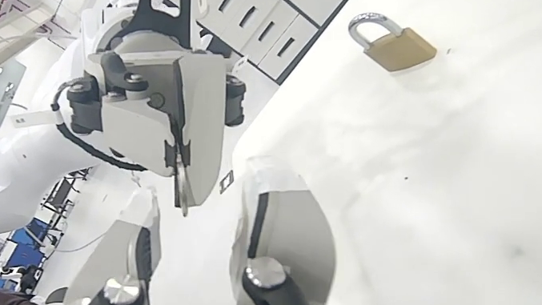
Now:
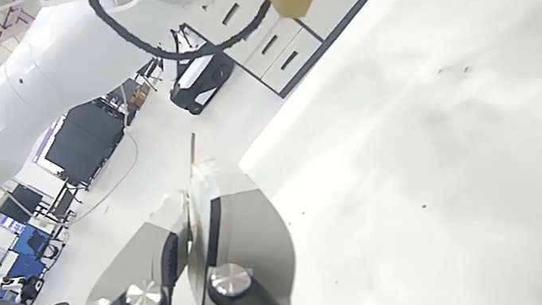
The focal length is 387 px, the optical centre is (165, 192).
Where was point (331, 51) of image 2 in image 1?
[325, 36]
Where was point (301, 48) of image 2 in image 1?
[297, 34]
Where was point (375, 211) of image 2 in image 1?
[361, 188]
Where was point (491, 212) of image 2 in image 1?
[465, 185]
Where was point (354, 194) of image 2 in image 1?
[342, 173]
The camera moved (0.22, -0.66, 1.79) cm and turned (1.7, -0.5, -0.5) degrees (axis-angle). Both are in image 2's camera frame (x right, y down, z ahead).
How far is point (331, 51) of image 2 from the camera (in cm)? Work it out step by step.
Same point in image 1: (325, 36)
Lens distortion: small
Without the rotation = (325, 36) rotated by (-1.7, 0.5, 0.5) degrees = (328, 50)
Disparity in x = 328 - 331 = -3 px, too small to triangulate
Estimated depth ≈ 46.1 cm
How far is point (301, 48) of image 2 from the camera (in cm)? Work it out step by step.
Same point in image 1: (297, 34)
Lens distortion: small
Without the rotation = (297, 34) rotated by (-1.7, 0.5, 0.5) degrees = (301, 48)
Disparity in x = 301 - 301 = 0 px, too small to triangulate
Estimated depth ≈ 234.4 cm
